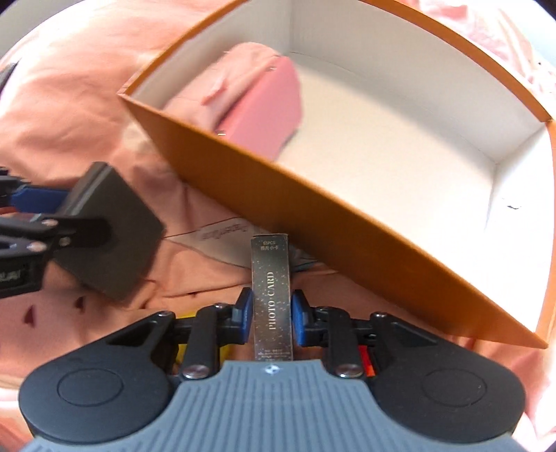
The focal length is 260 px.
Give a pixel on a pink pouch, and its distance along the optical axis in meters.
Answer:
[243, 104], 0.155 meters

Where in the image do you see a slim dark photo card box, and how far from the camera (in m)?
(271, 296), 0.138 m

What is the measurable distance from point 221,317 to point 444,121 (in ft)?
1.003

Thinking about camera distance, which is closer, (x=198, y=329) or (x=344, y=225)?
(x=198, y=329)

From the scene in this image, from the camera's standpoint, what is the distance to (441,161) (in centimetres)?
23.1

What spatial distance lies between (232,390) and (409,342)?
0.188 feet

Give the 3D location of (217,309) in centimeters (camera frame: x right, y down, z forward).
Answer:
(-2.2, 2.9, 9.7)

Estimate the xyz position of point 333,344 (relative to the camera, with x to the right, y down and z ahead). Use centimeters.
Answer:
(1.7, 3.1, 6.9)

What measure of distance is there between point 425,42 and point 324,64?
13.0 cm

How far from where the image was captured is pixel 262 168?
111mm

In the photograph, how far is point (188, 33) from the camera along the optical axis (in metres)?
0.132

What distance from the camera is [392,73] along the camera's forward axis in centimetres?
22.4

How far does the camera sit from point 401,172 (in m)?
0.229

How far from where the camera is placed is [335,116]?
244 millimetres

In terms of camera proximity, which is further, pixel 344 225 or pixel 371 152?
pixel 371 152

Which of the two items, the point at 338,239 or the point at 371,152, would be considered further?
the point at 371,152

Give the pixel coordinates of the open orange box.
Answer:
(348,250)

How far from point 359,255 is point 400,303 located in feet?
0.257

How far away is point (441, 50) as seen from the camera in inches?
6.26

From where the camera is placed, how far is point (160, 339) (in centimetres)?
6.9
